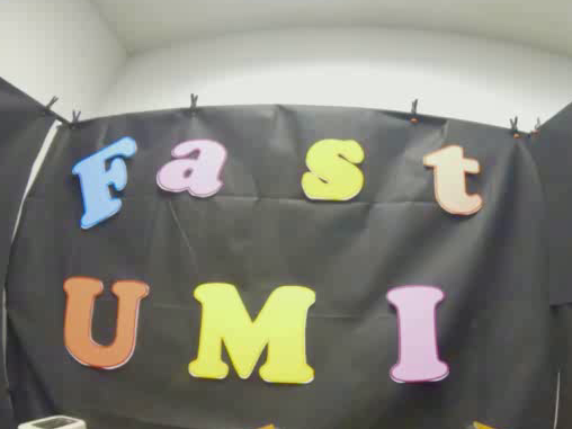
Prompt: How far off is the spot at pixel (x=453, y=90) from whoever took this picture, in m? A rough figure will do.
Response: 1.33

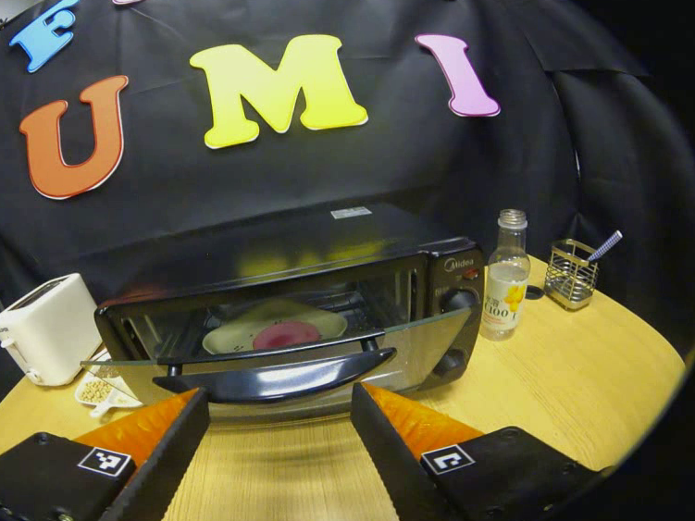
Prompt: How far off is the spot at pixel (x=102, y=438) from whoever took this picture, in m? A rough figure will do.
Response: 0.06

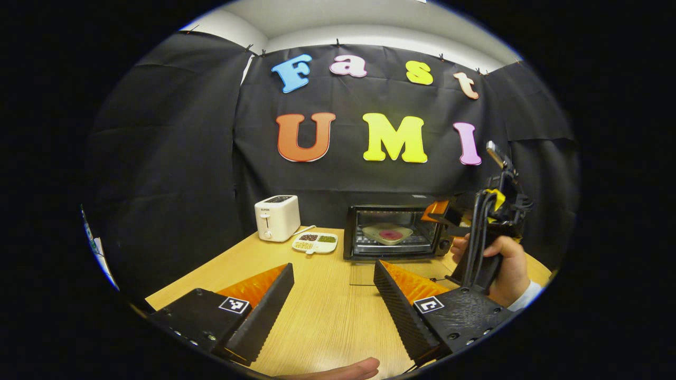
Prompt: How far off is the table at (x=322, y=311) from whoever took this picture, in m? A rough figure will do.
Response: 0.25

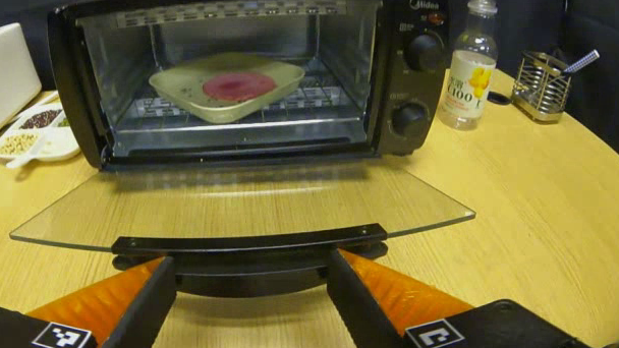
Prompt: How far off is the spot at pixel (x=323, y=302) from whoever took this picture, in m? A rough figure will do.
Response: 0.21

